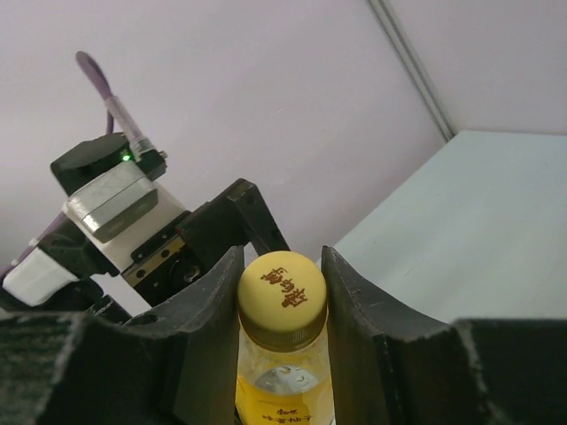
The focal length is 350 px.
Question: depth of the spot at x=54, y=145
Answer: 0.689m

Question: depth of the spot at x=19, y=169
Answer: 0.682m

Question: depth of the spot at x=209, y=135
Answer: 0.769m

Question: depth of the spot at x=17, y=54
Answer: 0.633m

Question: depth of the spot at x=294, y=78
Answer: 0.786m

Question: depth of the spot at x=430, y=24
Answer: 0.718m

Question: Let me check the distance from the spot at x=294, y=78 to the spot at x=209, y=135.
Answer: 0.233m

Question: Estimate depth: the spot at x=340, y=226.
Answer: 0.921m

